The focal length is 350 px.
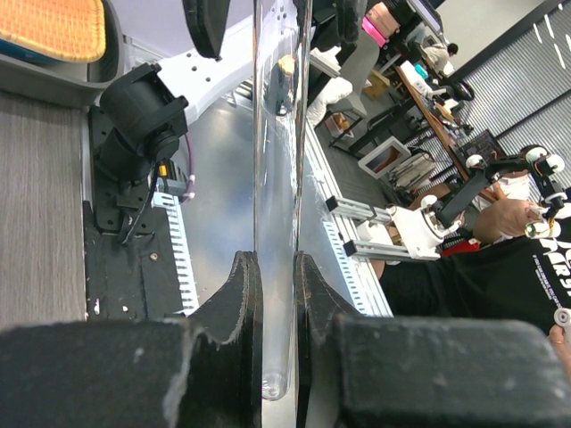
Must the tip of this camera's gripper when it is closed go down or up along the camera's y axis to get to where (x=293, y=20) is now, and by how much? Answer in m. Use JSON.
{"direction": "up", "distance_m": 0.080}

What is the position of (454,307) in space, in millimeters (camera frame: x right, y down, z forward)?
(522, 283, 1080)

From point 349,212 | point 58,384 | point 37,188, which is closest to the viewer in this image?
point 58,384

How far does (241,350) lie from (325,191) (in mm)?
779

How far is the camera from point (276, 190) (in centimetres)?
12.5

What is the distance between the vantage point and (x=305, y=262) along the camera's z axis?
0.124 metres

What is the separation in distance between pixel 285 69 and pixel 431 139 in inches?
170.80

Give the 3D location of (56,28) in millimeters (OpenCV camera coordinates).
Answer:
(-277, -226, 418)

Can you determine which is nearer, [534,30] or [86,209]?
[86,209]

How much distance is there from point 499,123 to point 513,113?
152 millimetres

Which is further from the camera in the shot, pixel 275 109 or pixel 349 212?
pixel 349 212

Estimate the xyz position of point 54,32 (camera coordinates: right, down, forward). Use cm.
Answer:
(-27.5, -21.8, 41.2)

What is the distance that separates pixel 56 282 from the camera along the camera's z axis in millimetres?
346

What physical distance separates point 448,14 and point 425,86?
1.899m

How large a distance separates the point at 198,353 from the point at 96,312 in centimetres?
37.2

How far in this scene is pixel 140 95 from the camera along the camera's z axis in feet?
1.180

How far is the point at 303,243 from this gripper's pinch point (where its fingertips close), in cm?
52.0

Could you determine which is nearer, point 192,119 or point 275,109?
point 275,109

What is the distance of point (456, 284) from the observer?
3.592 ft

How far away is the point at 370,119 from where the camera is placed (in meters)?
4.010

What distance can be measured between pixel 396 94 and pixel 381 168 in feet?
4.474

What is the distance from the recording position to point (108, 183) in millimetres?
433

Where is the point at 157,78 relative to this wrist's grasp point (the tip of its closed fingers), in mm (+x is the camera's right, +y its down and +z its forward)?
(-134, -165, 221)

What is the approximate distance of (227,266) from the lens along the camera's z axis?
1.667ft

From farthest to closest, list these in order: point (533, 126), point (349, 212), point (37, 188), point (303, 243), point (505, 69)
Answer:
point (505, 69) > point (533, 126) > point (349, 212) > point (303, 243) > point (37, 188)

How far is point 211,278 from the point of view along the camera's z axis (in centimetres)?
47.8

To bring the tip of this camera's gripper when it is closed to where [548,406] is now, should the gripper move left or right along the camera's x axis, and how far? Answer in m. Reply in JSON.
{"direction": "right", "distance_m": 0.026}
